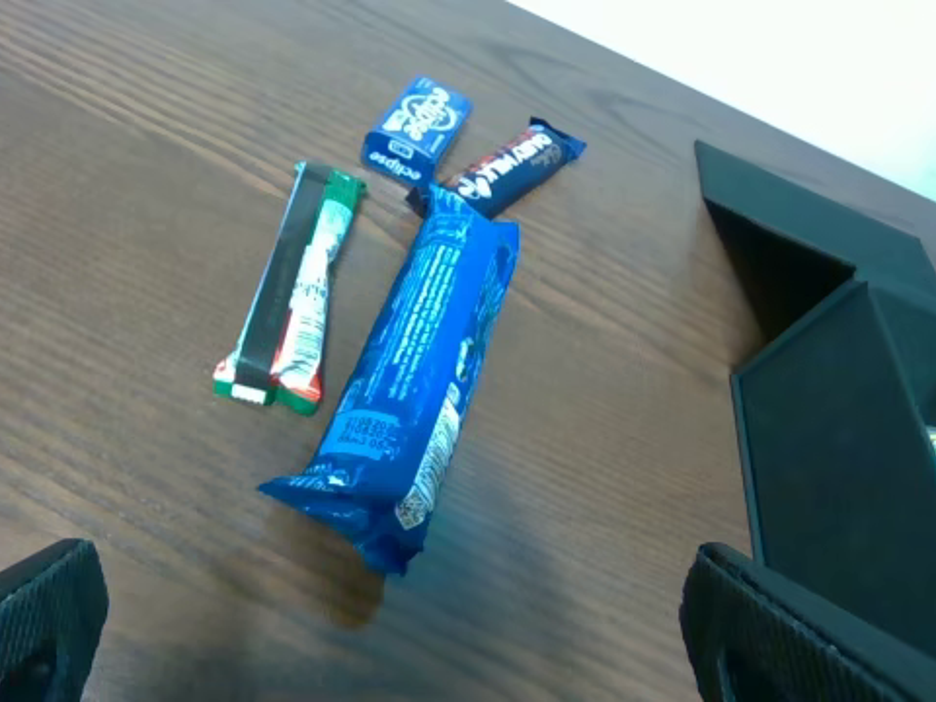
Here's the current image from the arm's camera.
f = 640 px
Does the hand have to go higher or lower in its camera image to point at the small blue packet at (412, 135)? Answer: up
